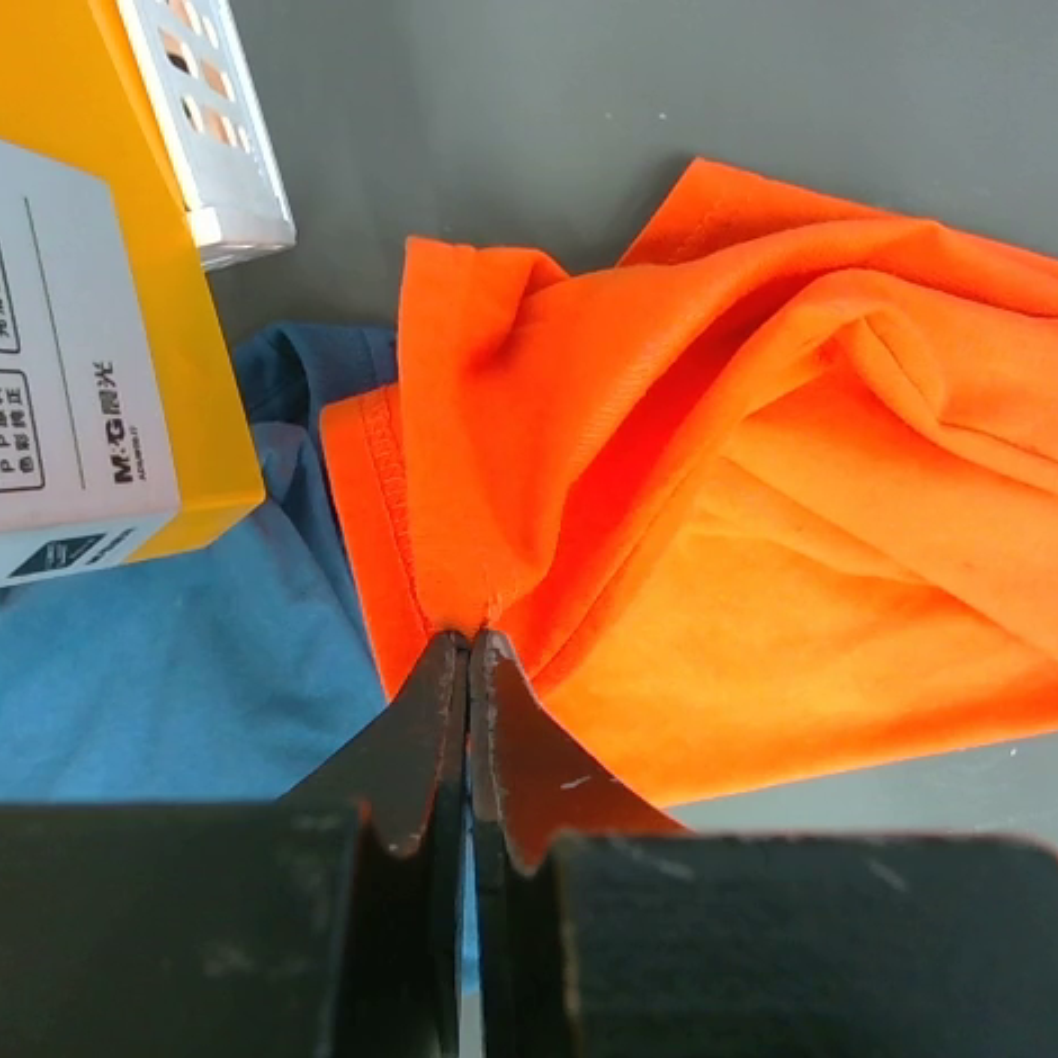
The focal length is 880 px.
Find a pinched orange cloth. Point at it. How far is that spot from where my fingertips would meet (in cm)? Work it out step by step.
Where the fingertips would meet: pixel (469, 655), depth ≈ 14.9 cm
Pinched orange cloth: pixel (800, 489), depth ≈ 24.3 cm
Ahead = object depth - fingertip depth = 24.3 - 14.9 = 9.4 cm
Right of the fingertips ≈ 9.2 cm
Down from the fingertips ≈ -3.4 cm
Distance = sqrt(ahead^2 + right^2 + down^2) = sqrt(9.4^2 + 9.2^2 + (-3.4)^2) = 13.6 cm
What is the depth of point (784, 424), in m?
0.236
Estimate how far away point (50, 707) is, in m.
0.259
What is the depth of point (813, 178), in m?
0.242
